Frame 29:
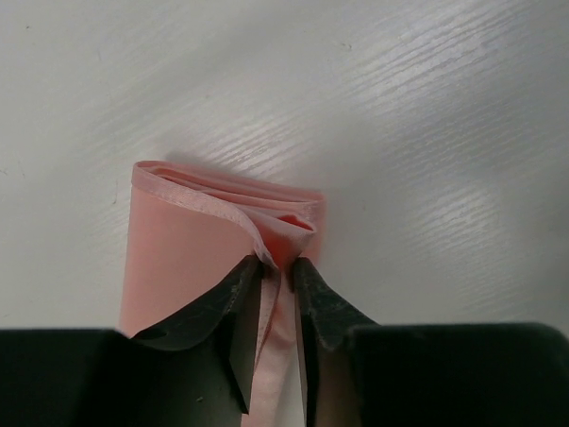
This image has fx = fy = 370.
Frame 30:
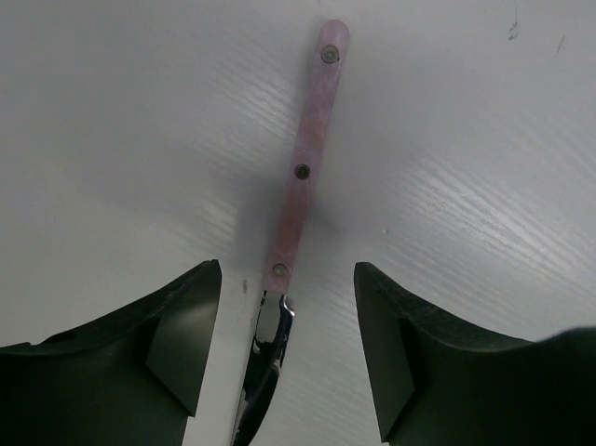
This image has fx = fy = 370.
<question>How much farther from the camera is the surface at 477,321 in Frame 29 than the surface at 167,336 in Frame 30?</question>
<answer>7.6 cm.</answer>
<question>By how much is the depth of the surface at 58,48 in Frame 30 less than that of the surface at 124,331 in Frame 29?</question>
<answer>4.7 cm.</answer>
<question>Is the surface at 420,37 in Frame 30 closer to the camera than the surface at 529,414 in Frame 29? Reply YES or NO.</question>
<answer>NO.</answer>
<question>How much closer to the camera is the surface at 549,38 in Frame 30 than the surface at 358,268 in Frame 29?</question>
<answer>3.9 cm.</answer>
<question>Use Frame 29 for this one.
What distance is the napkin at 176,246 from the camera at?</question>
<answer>17.1 cm.</answer>
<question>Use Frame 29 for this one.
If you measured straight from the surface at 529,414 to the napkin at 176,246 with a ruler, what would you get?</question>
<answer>15.8 cm.</answer>
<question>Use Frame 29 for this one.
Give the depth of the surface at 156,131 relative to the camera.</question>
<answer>16.8 cm.</answer>
